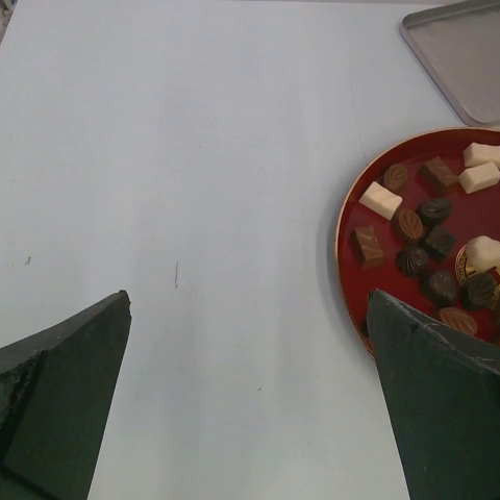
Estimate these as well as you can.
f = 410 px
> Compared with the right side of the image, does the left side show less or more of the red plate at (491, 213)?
Less
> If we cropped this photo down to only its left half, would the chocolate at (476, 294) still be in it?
No
